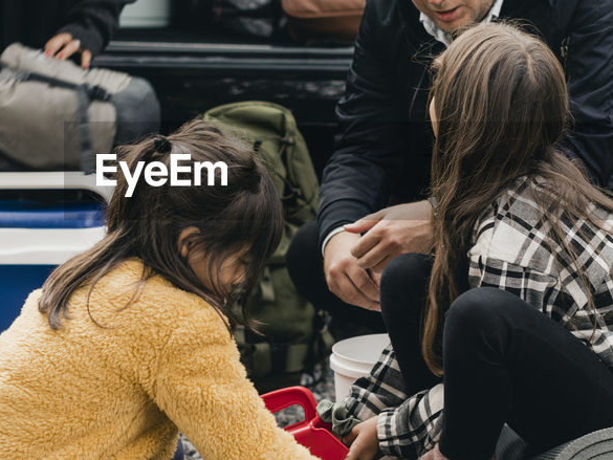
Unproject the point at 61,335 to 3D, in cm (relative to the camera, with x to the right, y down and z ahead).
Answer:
(-39, 17, 192)

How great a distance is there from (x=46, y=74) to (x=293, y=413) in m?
1.05

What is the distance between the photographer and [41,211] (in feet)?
8.50

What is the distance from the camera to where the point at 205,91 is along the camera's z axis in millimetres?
3162

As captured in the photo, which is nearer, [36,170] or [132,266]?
[132,266]

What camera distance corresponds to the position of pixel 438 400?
218cm

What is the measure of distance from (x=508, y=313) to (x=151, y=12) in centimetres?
210

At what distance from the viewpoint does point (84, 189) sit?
8.63 feet

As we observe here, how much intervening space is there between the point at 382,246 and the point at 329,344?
846 millimetres

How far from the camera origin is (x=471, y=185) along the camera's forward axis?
2.09m

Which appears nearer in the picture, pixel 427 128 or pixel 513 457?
pixel 513 457

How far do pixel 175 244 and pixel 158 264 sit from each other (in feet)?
0.14

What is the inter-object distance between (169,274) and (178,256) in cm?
3

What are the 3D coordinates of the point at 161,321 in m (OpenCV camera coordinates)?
(-0.23, 0.14, 1.90)

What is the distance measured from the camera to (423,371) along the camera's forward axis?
7.66 feet

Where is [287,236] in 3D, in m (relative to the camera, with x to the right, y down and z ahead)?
(-0.05, 0.02, 3.13)

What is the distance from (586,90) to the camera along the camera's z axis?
2.41 meters

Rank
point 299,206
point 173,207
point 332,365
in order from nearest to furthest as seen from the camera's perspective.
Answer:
point 173,207, point 332,365, point 299,206

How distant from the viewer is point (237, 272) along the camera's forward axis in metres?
1.98

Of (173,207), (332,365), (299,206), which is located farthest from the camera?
(299,206)

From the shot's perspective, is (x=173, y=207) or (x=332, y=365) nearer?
(x=173, y=207)

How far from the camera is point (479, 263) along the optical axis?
207cm

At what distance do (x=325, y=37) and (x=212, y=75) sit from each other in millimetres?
367
